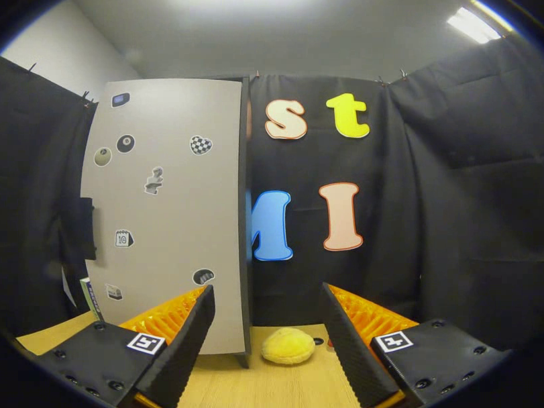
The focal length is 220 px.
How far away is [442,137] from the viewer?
0.668m

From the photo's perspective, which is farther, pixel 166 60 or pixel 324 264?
pixel 166 60

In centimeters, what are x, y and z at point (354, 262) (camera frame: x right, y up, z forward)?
(36.2, -29.2, 88.7)

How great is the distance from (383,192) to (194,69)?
1565mm

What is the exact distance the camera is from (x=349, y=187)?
916mm

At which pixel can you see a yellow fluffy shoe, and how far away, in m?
(288,345), 0.526 m

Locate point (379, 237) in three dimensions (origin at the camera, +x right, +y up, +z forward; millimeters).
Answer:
(465, -166, 864)

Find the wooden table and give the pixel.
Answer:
[265, 398]

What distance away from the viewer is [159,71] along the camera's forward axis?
48.94 inches

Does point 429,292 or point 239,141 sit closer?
point 239,141

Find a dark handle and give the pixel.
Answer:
(85,228)

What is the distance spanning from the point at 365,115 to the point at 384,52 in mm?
662

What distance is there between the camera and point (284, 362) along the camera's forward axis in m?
0.484

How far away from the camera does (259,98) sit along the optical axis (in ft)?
3.206

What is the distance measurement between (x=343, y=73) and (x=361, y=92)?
265 millimetres

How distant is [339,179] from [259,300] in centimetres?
70.8

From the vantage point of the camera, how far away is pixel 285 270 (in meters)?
0.901

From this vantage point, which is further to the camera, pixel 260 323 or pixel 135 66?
pixel 135 66

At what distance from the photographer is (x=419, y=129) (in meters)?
0.777

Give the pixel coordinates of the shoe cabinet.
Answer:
(171,213)

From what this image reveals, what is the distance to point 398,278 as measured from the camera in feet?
2.594
